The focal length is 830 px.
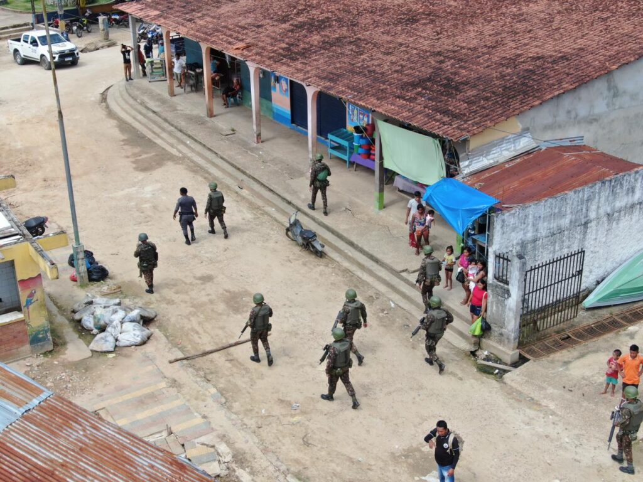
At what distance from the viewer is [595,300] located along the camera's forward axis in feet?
50.3

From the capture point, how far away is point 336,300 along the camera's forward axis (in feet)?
52.9

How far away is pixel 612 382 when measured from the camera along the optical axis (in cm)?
1289

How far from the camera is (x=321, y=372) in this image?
45.4ft

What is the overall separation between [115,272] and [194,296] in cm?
209

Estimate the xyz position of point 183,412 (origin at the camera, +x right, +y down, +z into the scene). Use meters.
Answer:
(-2.14, 2.65, 12.73)

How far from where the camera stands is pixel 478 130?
50.3 ft

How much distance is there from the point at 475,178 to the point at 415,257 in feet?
7.26

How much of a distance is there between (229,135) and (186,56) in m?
6.64

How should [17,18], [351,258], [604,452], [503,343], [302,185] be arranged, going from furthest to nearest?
1. [17,18]
2. [302,185]
3. [351,258]
4. [503,343]
5. [604,452]

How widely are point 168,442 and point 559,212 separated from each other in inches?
302

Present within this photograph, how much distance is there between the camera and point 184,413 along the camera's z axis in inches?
501

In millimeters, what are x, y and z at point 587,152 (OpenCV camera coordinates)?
(5358, -1778, 16625)

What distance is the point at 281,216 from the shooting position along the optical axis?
64.3 ft

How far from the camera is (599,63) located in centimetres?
1686

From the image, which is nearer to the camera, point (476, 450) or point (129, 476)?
point (129, 476)

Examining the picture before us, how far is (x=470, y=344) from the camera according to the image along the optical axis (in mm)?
14570

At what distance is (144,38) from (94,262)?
19.3 metres

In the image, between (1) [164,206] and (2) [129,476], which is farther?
(1) [164,206]

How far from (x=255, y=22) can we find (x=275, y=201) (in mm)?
6410

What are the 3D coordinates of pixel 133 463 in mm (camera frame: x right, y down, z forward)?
(-1946, 2304, 8539)

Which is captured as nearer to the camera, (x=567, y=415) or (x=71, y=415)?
(x=71, y=415)

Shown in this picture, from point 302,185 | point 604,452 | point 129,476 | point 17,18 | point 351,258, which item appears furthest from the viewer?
point 17,18
